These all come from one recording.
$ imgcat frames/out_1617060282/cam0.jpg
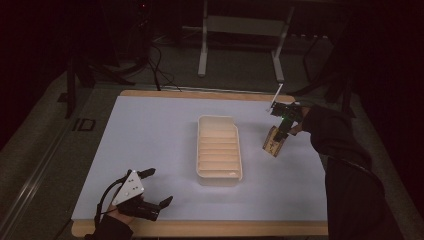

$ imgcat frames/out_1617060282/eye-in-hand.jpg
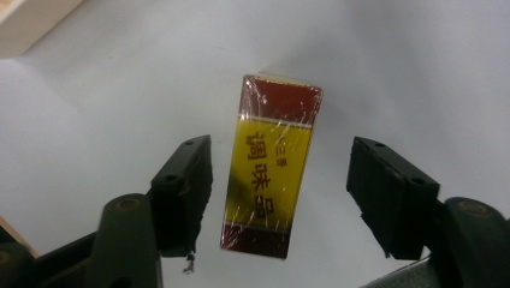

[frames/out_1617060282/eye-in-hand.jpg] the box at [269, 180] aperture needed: 2.3 cm
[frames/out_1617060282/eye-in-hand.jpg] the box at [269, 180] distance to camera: 8.4 cm
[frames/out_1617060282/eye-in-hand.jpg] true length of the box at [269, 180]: 6.0 cm
